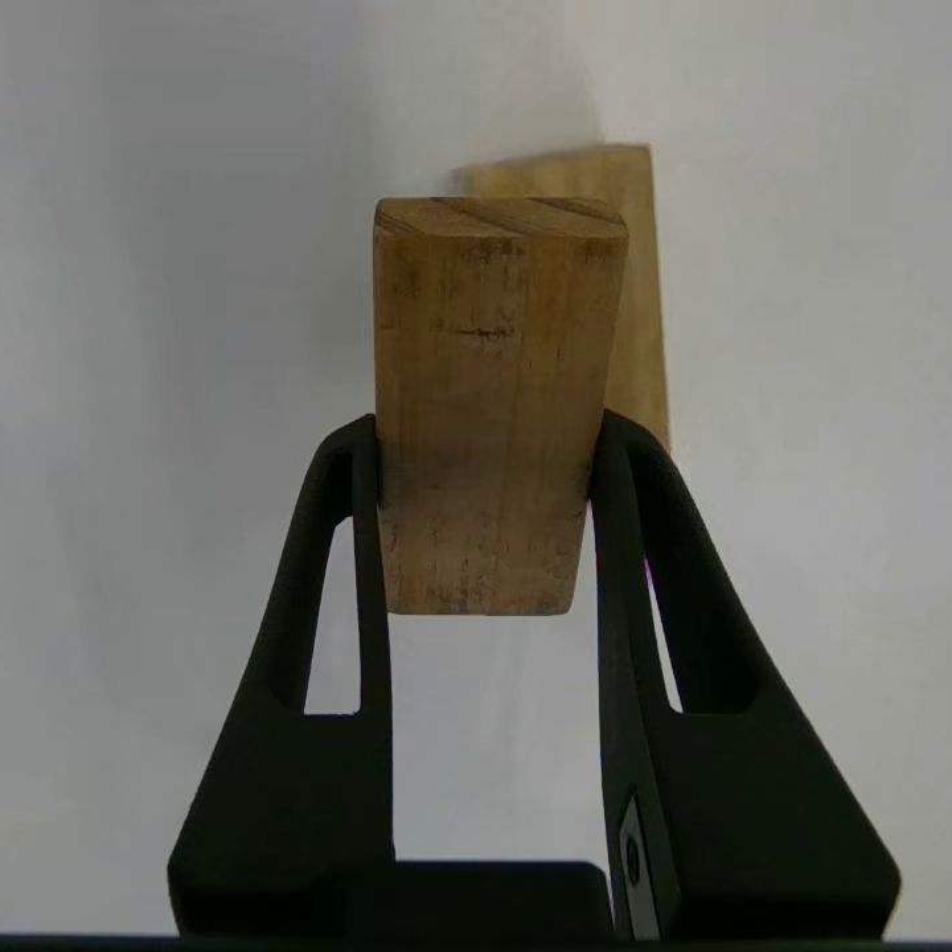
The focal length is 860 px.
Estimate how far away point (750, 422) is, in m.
0.231
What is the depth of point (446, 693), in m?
0.252
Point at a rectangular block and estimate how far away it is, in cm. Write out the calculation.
Position in the image: (492, 396)
Edge pixels: (376, 406), (602, 406)
Apparent size = 602 - 376 = 226 px
True size ≈ 3.2 cm
Distance from the camera = focal length × true size / apparent size = 860 × 3.2 / 226 = 12.2 cm
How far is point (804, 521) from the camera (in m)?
0.242
